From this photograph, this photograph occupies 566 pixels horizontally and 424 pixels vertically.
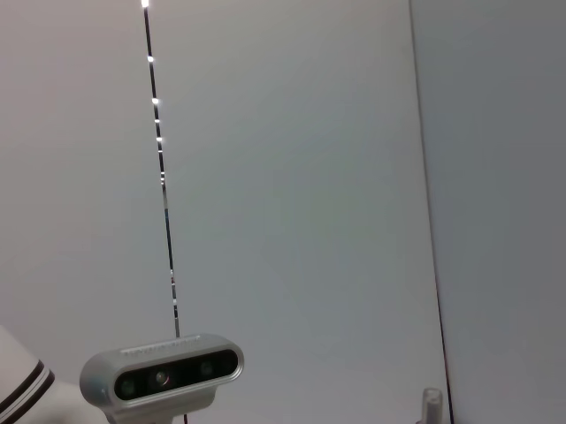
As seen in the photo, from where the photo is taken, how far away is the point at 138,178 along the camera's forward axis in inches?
29.35

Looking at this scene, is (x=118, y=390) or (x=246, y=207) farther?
(x=246, y=207)

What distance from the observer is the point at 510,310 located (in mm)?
668

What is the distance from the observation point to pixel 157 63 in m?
0.759

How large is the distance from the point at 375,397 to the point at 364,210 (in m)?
0.283

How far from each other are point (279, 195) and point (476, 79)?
310 millimetres

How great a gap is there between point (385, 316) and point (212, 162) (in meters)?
0.351

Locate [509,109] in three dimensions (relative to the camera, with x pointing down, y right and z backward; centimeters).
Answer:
(-12.2, 25.9, -63.6)

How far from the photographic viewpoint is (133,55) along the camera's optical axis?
29.49 inches

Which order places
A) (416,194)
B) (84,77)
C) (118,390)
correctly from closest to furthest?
(118,390) < (84,77) < (416,194)

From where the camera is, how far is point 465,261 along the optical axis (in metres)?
0.757

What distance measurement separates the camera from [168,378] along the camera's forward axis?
256 millimetres

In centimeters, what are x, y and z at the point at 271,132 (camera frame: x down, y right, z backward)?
(-12.0, -2.7, -79.4)

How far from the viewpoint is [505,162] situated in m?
0.652

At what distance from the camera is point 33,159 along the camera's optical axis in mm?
710

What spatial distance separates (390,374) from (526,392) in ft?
0.709

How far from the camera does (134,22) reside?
75.1 cm

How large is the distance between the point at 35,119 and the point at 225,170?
25.6cm

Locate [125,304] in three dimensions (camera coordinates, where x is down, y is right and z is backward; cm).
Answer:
(12.5, -22.4, -73.7)

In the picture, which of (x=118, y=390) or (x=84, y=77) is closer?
(x=118, y=390)

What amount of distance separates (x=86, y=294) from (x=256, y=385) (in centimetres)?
27.1

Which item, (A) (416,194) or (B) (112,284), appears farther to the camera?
(A) (416,194)

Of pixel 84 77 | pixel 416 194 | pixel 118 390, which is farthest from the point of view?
pixel 416 194
